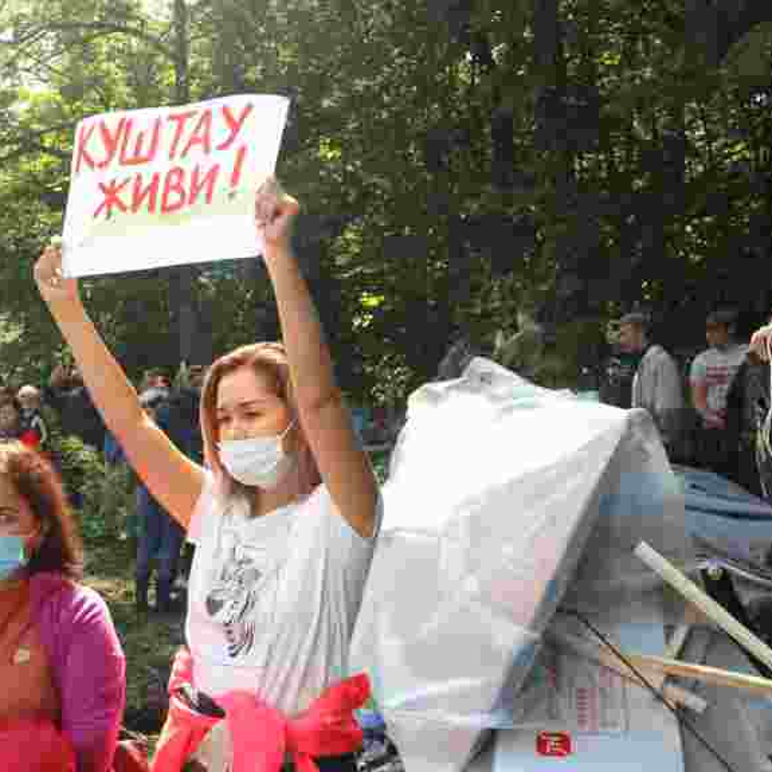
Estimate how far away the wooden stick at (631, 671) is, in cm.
279.7
